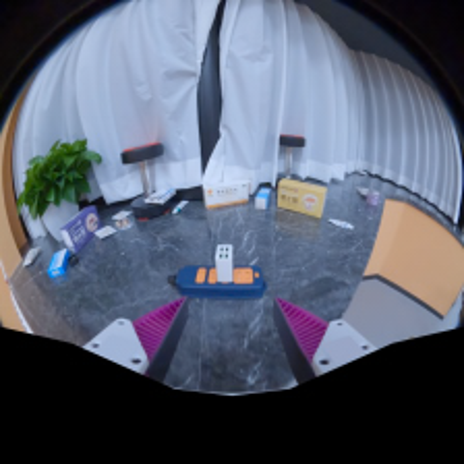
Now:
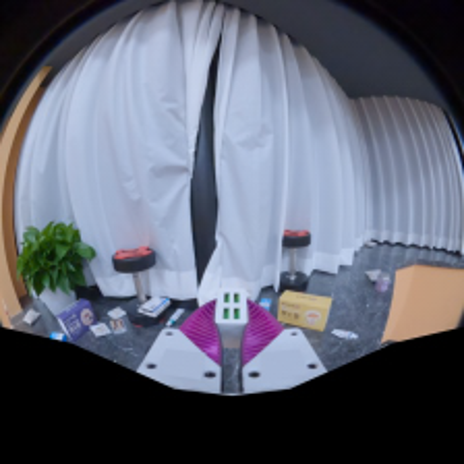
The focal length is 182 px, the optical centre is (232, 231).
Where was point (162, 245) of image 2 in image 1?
[170, 137]
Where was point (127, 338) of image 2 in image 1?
[133, 231]
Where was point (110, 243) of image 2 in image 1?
[118, 146]
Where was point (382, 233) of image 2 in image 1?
[373, 166]
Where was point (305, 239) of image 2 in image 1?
[300, 141]
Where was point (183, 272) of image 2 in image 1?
[189, 160]
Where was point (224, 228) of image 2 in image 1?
[228, 121]
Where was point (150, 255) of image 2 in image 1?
[158, 146]
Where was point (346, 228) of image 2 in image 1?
[339, 145]
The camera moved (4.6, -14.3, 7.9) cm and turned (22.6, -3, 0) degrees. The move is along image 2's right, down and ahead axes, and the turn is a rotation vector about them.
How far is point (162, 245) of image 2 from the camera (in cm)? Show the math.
Match in image 1: (170, 137)
Lens distortion: too large to triangulate
Depth ≈ 59.3 cm
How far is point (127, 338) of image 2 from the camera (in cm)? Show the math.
Match in image 1: (133, 231)
Lens distortion: too large to triangulate
Depth ≈ 44.5 cm
